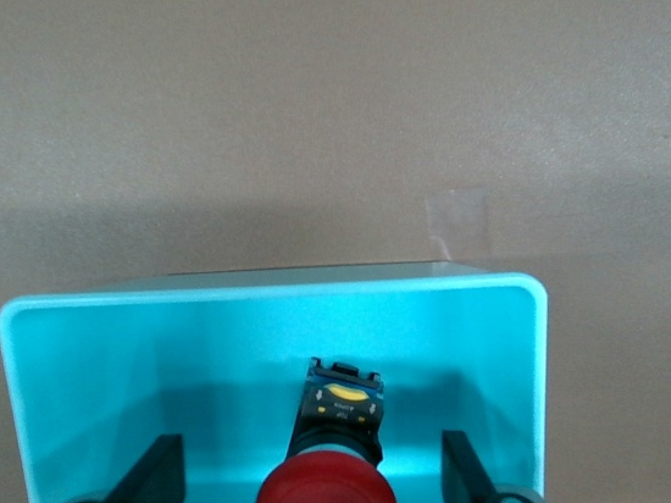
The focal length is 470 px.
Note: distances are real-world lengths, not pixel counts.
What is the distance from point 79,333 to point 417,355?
0.125m

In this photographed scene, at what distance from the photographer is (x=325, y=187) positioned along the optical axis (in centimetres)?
18.9

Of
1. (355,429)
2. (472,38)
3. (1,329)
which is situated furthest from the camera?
(472,38)

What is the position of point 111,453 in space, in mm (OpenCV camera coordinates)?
(-78, 70, 163)

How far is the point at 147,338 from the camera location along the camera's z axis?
19.2 centimetres

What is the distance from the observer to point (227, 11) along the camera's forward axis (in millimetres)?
182

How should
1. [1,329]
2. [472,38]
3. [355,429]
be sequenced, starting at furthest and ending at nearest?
[472,38] → [355,429] → [1,329]

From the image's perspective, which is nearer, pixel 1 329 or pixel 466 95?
pixel 1 329

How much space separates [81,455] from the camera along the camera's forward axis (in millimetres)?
146

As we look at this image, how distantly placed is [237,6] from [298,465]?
16.3 cm

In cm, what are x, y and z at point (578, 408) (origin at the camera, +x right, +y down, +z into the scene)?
(10.4, 6.7, 19.7)

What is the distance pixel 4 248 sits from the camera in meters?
0.196

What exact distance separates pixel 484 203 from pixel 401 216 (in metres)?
0.033

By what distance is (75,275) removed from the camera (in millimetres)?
196

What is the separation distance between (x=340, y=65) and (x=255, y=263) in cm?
8.4

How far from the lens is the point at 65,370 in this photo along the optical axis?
14.1 cm

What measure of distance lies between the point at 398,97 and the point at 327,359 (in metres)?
0.109

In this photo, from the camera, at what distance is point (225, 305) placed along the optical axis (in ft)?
0.638

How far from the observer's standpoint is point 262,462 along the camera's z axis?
20.3 cm

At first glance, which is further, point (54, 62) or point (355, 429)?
point (54, 62)

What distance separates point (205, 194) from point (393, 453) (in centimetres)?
13.5

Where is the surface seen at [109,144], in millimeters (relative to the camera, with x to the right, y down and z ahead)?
(-90, -42, 190)

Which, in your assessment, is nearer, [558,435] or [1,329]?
[1,329]
